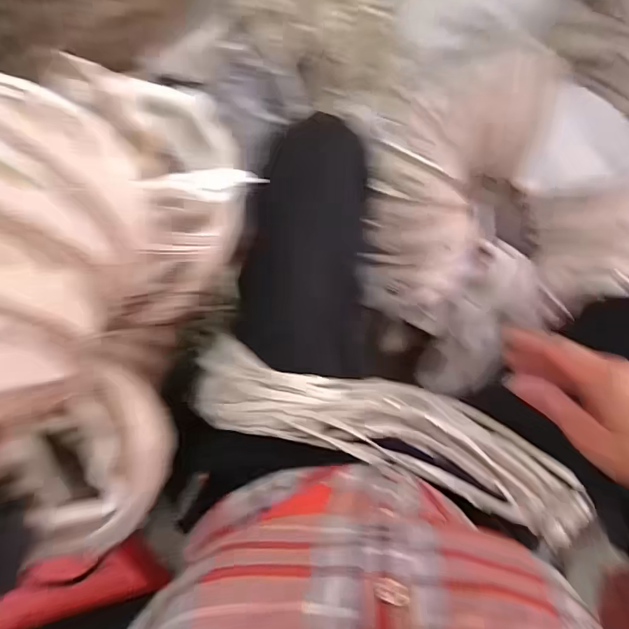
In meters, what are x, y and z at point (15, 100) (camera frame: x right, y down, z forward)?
(-0.141, -0.101, 0.210)

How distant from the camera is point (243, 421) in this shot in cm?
41.5

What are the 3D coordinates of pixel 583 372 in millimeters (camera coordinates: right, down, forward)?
(178, 38, 295)

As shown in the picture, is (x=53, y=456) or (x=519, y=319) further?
(x=519, y=319)

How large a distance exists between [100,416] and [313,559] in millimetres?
161

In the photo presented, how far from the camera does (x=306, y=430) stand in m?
0.408

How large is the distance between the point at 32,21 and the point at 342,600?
578mm

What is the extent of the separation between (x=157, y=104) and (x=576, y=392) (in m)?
0.357

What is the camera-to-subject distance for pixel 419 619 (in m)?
0.202

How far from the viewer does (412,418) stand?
44.7cm

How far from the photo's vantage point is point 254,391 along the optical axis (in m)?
0.423

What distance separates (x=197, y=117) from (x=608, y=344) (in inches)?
21.36

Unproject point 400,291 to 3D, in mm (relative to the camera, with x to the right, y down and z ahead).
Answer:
(114, -30, 594)

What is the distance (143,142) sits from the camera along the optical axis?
0.316m

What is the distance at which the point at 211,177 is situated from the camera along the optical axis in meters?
0.361

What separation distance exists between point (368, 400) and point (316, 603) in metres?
0.257

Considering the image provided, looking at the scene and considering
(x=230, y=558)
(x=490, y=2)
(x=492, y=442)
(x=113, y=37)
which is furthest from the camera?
(x=490, y=2)

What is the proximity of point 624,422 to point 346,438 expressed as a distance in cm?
21.1

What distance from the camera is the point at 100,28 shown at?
0.492 m

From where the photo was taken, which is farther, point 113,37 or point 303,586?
point 113,37

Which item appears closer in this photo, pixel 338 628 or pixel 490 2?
pixel 338 628

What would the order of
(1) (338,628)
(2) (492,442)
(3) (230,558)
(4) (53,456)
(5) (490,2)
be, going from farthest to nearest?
1. (5) (490,2)
2. (2) (492,442)
3. (4) (53,456)
4. (3) (230,558)
5. (1) (338,628)

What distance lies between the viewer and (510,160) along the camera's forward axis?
0.637 meters
